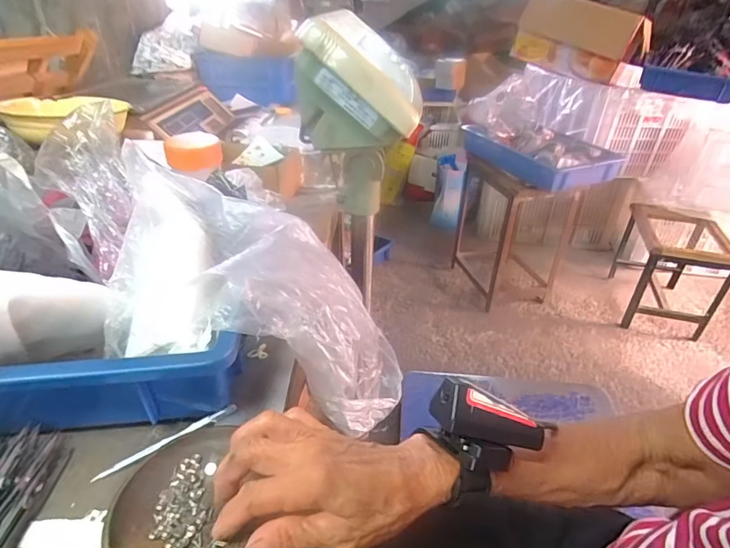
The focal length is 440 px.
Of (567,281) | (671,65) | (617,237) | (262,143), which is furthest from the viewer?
(617,237)

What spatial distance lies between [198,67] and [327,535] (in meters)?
1.328

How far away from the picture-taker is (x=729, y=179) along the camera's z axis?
1.435 m

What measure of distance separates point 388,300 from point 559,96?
3.460 ft

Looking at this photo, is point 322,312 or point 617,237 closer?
point 322,312

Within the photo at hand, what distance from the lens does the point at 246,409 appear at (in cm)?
36.8

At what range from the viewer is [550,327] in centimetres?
146.8

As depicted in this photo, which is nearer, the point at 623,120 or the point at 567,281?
the point at 623,120

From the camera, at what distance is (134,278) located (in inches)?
13.93

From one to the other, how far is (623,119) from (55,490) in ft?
5.724

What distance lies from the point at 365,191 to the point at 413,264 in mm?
1188

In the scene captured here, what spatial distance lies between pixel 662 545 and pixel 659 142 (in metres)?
1.719

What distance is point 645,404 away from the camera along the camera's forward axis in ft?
3.891

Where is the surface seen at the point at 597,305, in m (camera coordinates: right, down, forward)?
(0.832, 0.114, 1.573)

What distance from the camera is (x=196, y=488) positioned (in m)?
0.300

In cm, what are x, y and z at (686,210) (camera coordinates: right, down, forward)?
(109.2, -21.7, 149.4)

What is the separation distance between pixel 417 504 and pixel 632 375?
1.267 meters

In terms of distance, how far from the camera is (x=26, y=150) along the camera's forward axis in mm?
603

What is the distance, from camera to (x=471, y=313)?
60.62 inches

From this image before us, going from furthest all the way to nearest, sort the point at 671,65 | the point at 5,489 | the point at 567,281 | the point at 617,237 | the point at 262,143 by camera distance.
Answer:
the point at 617,237 > the point at 567,281 > the point at 671,65 > the point at 262,143 > the point at 5,489

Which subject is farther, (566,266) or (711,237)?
(566,266)

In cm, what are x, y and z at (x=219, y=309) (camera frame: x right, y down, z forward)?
(-11.2, 2.7, 33.8)

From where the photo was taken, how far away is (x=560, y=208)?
5.938ft
